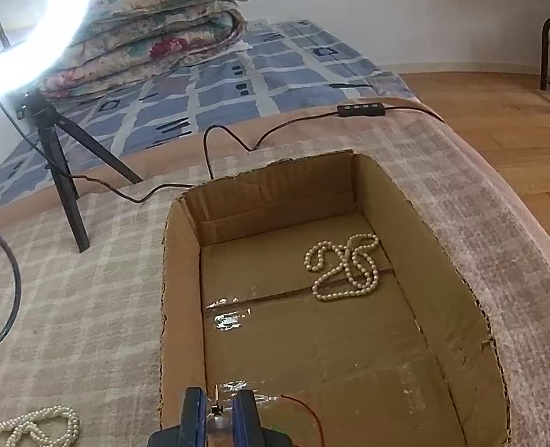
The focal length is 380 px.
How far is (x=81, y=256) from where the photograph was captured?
389 mm

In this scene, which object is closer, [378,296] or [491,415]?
[491,415]

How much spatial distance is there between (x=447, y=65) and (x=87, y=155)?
5.424 ft

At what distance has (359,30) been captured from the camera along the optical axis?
1.491 metres

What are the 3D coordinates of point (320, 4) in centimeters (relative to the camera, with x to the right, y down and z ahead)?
(22.6, -93.4, 141.0)

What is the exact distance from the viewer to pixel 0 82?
0.323m

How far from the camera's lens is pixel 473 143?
3.527ft

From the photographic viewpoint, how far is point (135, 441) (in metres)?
0.212

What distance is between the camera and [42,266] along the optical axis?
39.2 centimetres

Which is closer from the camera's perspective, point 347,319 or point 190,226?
point 347,319

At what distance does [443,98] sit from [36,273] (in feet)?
4.848

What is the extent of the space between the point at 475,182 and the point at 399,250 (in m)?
0.153

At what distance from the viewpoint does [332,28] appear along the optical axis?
4.864ft

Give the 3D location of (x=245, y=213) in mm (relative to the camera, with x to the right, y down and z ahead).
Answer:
(-26, -9, 338)

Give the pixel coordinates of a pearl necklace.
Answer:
(345, 265)

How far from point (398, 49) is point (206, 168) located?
146.3cm

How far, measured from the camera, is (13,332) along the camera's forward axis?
1.028 feet

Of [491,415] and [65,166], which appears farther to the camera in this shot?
[65,166]
